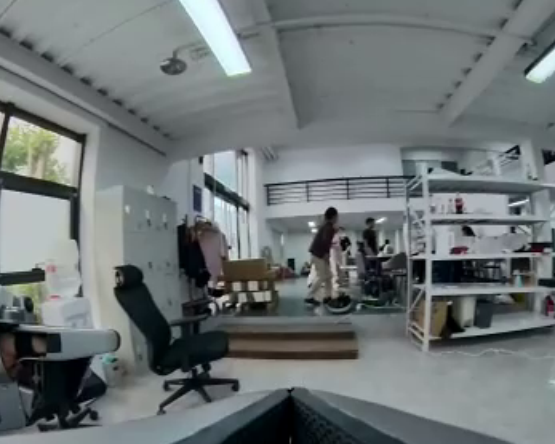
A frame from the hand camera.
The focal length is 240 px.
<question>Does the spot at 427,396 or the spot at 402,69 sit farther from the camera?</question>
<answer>the spot at 402,69</answer>
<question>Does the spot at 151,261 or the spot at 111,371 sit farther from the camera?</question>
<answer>the spot at 151,261</answer>
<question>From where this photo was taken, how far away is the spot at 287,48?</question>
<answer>around 2.05 meters</answer>
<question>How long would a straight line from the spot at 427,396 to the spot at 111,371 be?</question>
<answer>around 2.70 meters</answer>
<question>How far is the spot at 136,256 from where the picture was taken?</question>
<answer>around 2.24 meters</answer>
